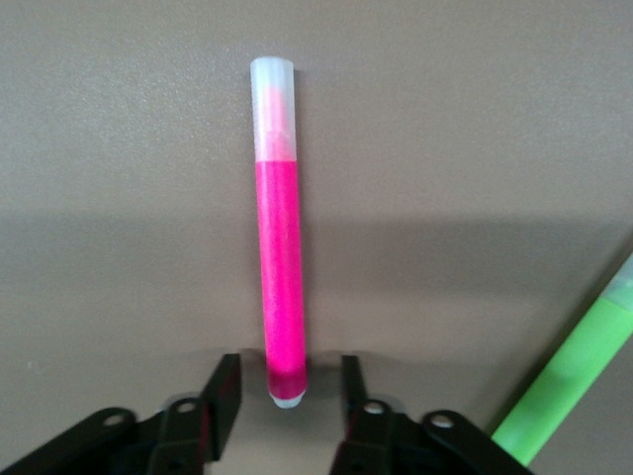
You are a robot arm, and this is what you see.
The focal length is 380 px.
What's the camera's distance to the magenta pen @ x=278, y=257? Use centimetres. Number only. 14.2
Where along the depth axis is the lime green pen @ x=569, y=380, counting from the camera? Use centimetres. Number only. 14.8
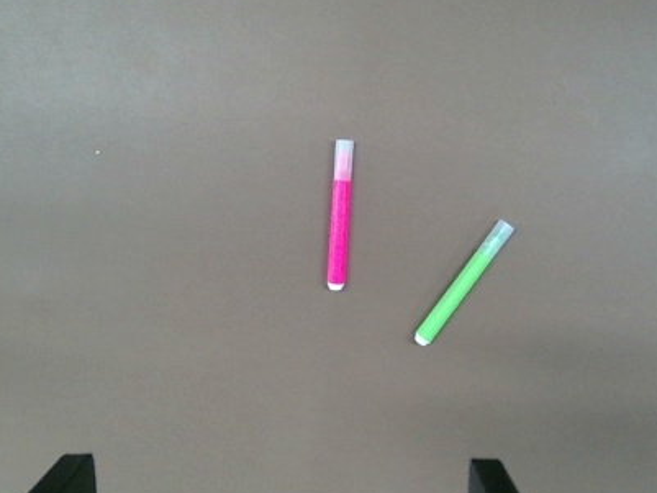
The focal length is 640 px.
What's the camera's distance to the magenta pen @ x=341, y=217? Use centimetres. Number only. 56.4
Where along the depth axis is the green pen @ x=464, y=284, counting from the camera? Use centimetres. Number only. 56.6
